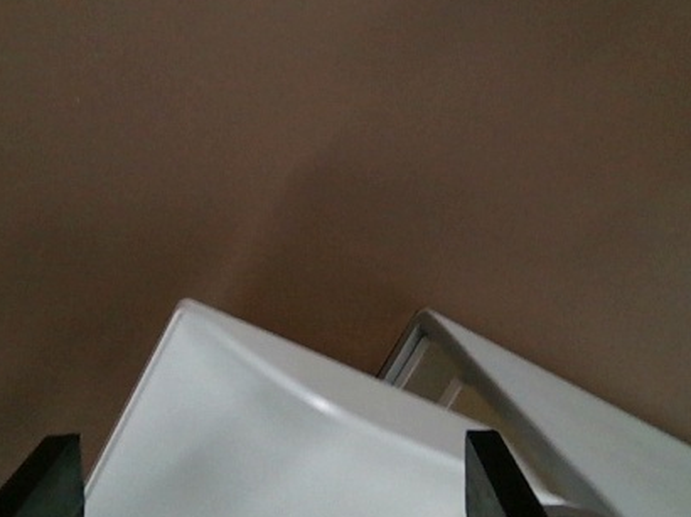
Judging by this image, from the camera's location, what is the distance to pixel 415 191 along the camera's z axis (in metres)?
0.46

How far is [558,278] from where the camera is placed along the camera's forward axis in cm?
50.4

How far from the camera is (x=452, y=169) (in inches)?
18.00

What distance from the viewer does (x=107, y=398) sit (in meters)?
0.46

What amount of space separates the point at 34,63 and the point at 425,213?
273mm

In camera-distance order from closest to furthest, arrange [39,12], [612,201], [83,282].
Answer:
[39,12] → [83,282] → [612,201]

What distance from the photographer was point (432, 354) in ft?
1.45

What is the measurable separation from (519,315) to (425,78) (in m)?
0.20

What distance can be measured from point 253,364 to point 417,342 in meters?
0.19

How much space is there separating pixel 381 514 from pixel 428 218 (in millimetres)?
204

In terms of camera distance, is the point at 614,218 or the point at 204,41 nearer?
the point at 204,41

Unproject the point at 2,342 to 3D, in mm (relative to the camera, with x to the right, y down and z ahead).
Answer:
(-228, 56, 426)

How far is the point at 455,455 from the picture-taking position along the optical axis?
33.8 cm

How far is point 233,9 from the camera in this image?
15.46 inches

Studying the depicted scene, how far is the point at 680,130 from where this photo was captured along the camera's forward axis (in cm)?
48.6

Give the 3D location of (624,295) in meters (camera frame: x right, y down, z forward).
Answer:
(0.217, 0.028, 0.521)

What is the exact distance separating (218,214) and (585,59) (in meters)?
0.28

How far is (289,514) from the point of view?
1.097 feet

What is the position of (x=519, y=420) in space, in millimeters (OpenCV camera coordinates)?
(86, 80, 335)

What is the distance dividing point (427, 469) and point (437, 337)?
118 mm

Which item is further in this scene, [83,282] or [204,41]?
[83,282]

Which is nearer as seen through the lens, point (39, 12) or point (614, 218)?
point (39, 12)

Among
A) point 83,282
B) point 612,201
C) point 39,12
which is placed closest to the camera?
point 39,12
